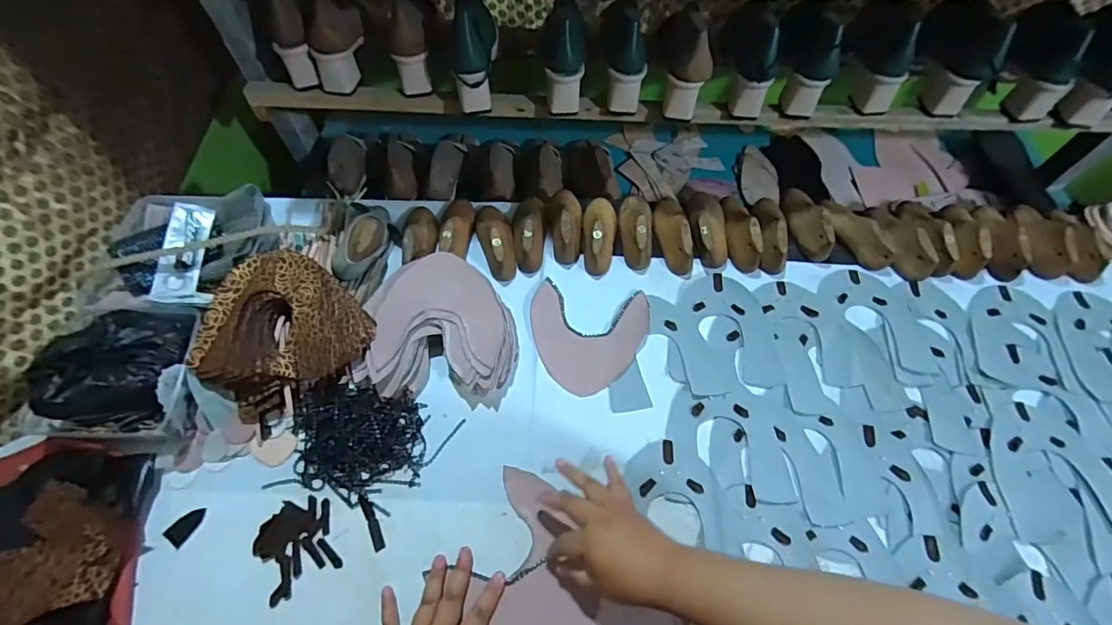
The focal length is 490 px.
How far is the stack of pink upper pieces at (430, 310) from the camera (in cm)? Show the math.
Opposite edges: (352, 366), (517, 365)
Actual size ≈ 21.8 cm
Size in the image = √((517 − 352)² + (366 − 365)²) = 165 px
Depth = focal length × actual size / size in the image = 490 × 21.8 / 165 = 64.7 cm
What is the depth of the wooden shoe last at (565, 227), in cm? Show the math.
Opposite edges: (565, 190), (565, 265)
Actual size ≈ 11.6 cm
Size in the image = 265 − 190 = 75 px
Depth = focal length × actual size / size in the image = 490 × 11.6 / 75 = 75.8 cm
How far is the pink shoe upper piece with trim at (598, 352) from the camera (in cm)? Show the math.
Opposite edges: (531, 330), (649, 330)
Actual size ≈ 16.4 cm
Size in the image = 649 − 531 = 118 px
Depth = focal length × actual size / size in the image = 490 × 16.4 / 118 = 68.1 cm
